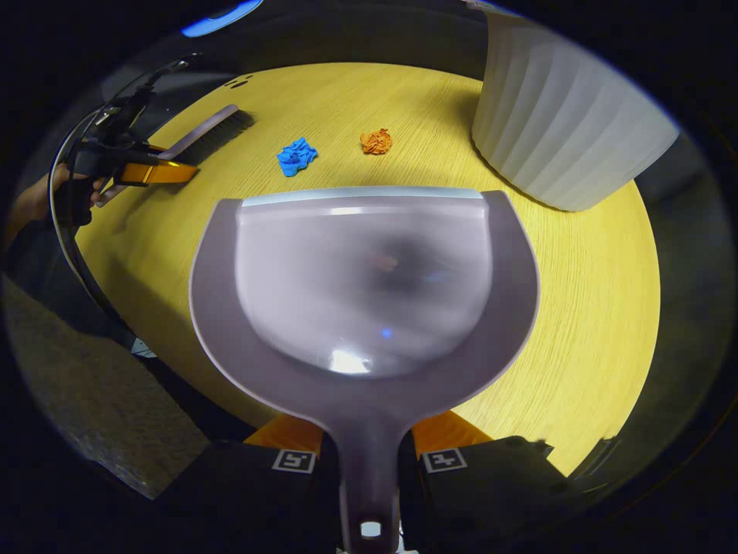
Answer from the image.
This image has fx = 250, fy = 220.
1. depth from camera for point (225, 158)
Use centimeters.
Estimated at 25.3 centimeters.
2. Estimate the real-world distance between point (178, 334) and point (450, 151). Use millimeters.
Close to 366 millimeters.
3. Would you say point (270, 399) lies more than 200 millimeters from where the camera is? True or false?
false
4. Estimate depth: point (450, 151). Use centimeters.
23.7 centimeters from the camera.
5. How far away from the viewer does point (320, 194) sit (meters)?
I'd say 0.162 meters.
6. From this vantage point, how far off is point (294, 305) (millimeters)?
Around 151 millimeters.
